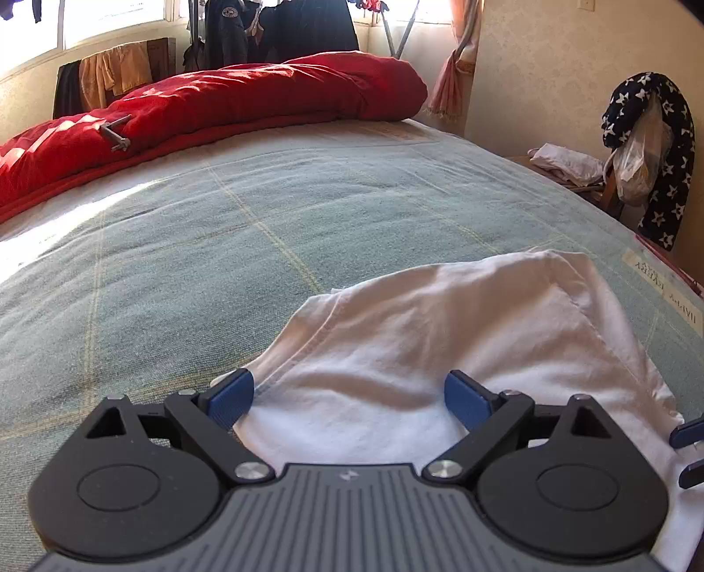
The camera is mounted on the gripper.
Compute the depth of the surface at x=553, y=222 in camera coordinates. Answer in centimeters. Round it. Roughly 37 cm
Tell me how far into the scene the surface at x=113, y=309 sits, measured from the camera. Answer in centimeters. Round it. Roughly 20 cm
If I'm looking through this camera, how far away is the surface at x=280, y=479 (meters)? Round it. Roughly 0.06 m
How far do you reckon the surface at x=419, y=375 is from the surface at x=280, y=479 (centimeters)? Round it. Roughly 11 cm
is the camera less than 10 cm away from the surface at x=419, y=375 No
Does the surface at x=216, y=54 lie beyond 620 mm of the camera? Yes
